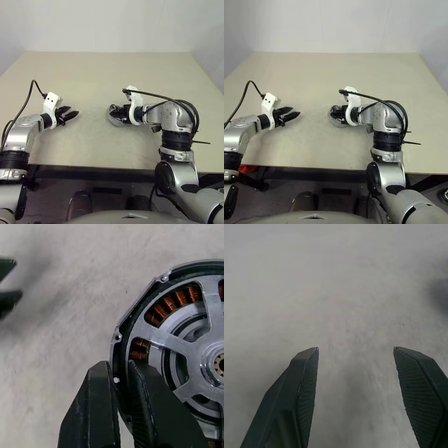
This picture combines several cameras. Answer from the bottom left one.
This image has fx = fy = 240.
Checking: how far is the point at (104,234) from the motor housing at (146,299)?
13.4 cm.
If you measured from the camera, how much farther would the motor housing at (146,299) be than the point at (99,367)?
2.2 cm.
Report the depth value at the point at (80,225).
23.7 cm.
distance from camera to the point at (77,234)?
23.6 cm.
